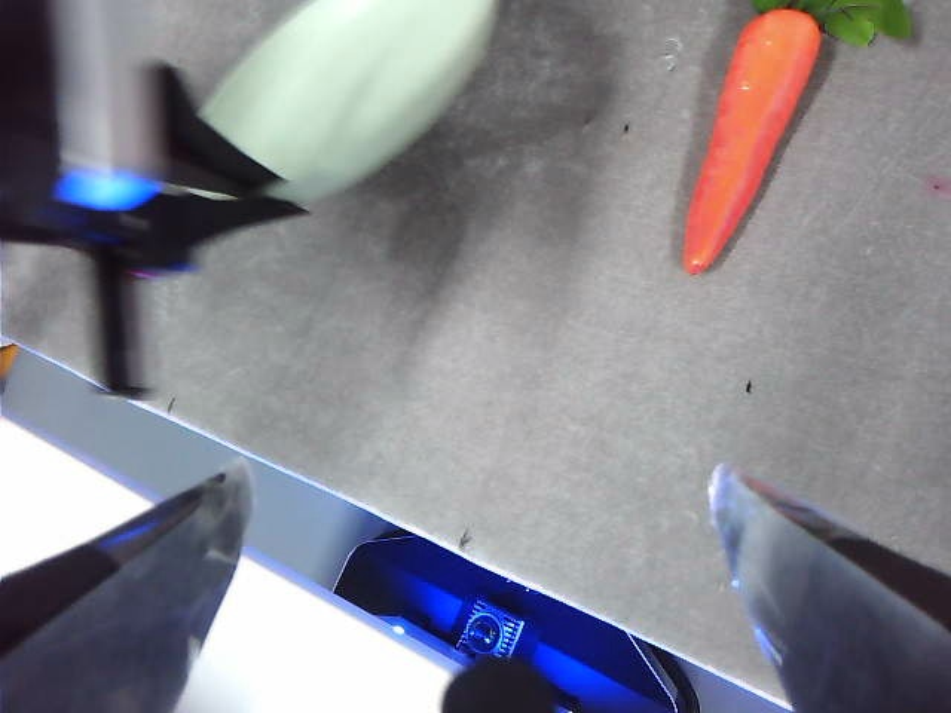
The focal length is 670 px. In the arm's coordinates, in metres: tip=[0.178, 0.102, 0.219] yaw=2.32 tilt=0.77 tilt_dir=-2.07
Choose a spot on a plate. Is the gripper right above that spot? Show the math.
Plate: at (349, 97)
Where the gripper would land: (607, 554)
Gap right in the picture ~ -0.094 m
Gap up in the picture ~ 0.194 m
Picture right, in the arm's axes = (cos(yaw), sin(yaw)) = (cos(2.32), sin(2.32)) = (-0.681, 0.732)
Picture up, in the arm's axes = (-sin(yaw), cos(yaw)) = (-0.732, -0.681)
Move = gap right * picture right + gap up * picture up = -0.094 * (-0.681, 0.732) + 0.194 * (-0.732, -0.681) = (-0.078, -0.201) m
New position = tip + move = (0.178, 0.102) + (-0.078, -0.201) = (0.100, -0.099) m
Length of the move = sqrt((-0.078)**2 + (-0.201)**2) = 0.216 m
Lined up (within 0.02 m)? 0.216 >= 0.02, so no
